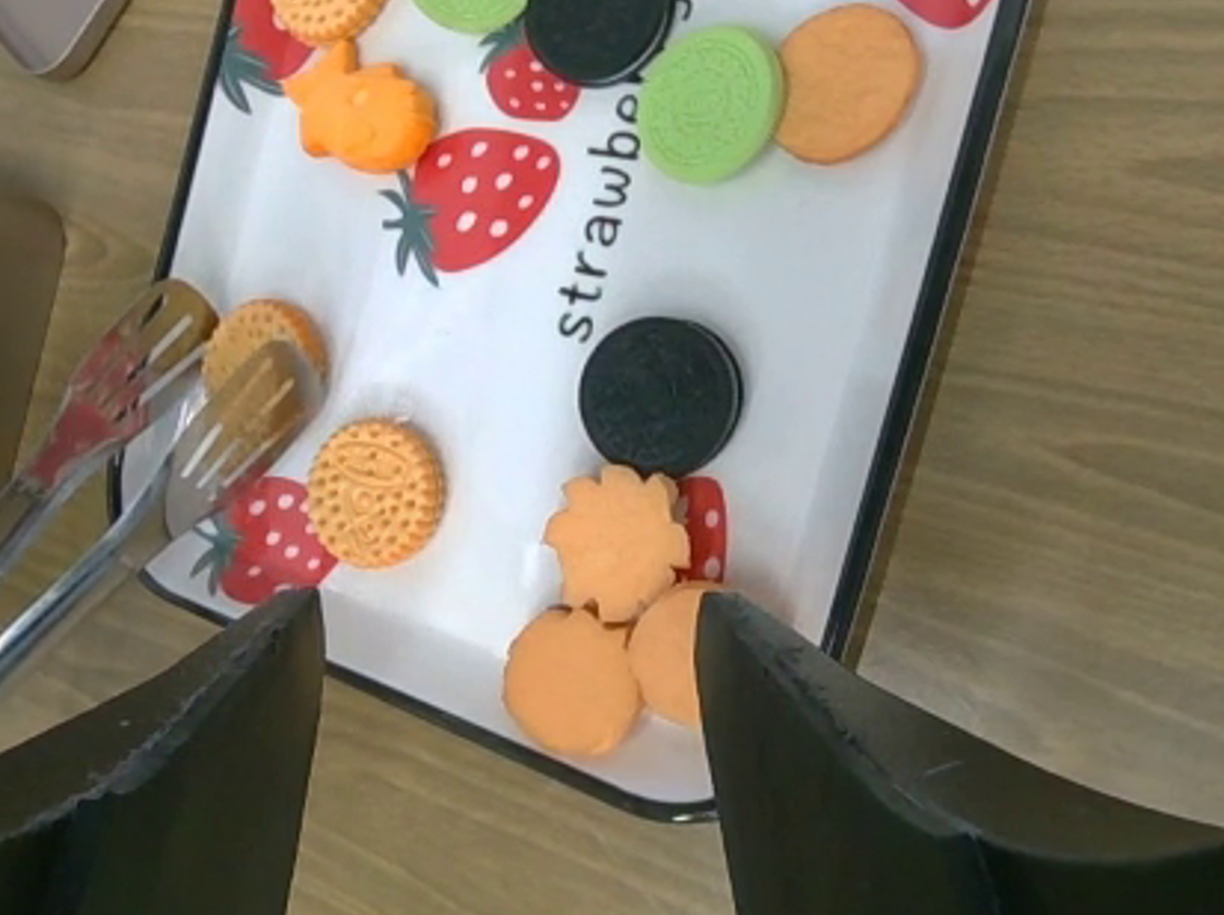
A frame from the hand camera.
Input: Considering only the image's vertical axis, to reach the white strawberry-print tray at (x=460, y=279), which way does the orange cookie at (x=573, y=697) need to move?
Output: Up.
Input: Would the orange cookie turn out narrow enough for fingers spreading to 5 cm? (yes/no)
Output: Yes.
